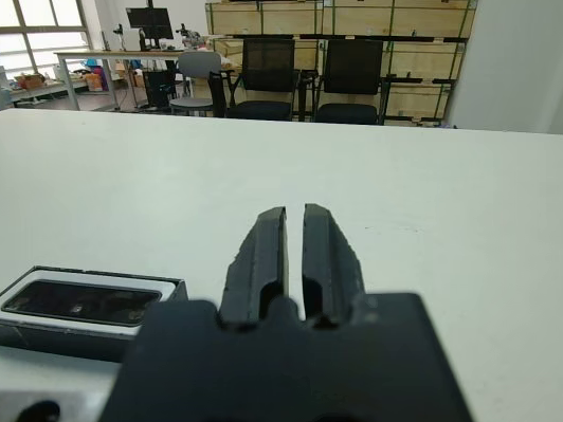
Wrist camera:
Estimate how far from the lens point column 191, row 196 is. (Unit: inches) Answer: It's roughly 14.1 in from the lens.
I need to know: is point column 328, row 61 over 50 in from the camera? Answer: Yep
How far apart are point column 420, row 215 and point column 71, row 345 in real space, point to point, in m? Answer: Best guess: 0.303 m.
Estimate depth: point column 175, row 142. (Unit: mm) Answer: It's about 534 mm away.
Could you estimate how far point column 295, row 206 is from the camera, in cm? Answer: Point column 295, row 206 sits about 33.4 cm away.
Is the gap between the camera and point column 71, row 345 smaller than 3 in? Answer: Nope
